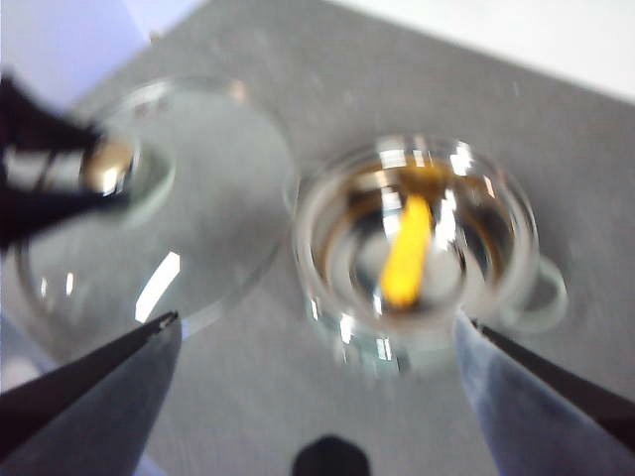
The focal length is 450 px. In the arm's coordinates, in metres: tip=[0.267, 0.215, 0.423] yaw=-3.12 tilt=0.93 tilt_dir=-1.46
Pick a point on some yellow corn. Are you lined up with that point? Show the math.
Yellow corn: at (407, 253)
Where the gripper would land if it went straight down: (364, 469)
Gap right in the picture ≈ 0.056 m
Gap up in the picture ≈ 0.205 m
Picture right, in the arm's axes = (cos(yaw), sin(yaw)) = (cos(-3.12), sin(-3.12)) = (-1.000, -0.022)
Picture up, in the arm's axes = (-sin(yaw), cos(yaw)) = (0.022, -1.000)
Move = gap right × picture right + gap up × picture up = 0.056 × (-1.000, -0.022) + 0.205 × (0.022, -1.000) = (-0.051, -0.206) m
Goal = tip + move = (0.267, 0.215) + (-0.051, -0.206) = (0.216, 0.009) m
Length of the move = √((-0.051)² + (-0.206)²) = 0.212 m
Lined up (within 0.02 m)? 0.212 ≥ 0.02, so no
